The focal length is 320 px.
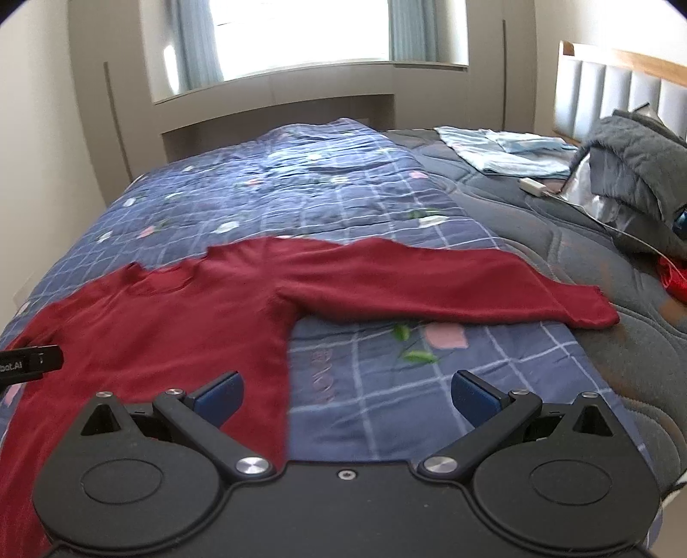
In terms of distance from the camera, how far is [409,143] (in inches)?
41.26

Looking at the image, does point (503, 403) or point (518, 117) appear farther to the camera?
point (518, 117)

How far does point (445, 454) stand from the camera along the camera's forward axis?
0.060m

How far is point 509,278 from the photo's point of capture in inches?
13.80

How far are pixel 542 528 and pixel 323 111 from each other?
6.534 feet

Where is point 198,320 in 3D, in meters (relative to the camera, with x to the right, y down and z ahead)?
(-0.176, 0.031, 0.347)

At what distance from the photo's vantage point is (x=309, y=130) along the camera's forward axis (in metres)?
1.110

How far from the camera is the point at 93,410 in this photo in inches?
2.52

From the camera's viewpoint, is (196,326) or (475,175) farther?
(475,175)

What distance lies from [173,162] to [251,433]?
52.29 inches

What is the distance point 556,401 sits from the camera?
214mm

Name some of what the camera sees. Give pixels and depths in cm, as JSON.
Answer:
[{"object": "quilt", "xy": [387, 378], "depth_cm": 26.9}, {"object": "grey padded blanket", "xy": [580, 241], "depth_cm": 48.5}]

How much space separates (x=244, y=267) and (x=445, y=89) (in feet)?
5.814

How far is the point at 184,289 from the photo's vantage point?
403 millimetres

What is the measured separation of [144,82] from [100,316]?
1.689 m

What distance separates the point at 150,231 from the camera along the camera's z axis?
59.7cm

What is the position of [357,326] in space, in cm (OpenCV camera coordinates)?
(0.8, 3.3, 32.4)

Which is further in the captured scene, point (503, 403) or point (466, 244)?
point (466, 244)
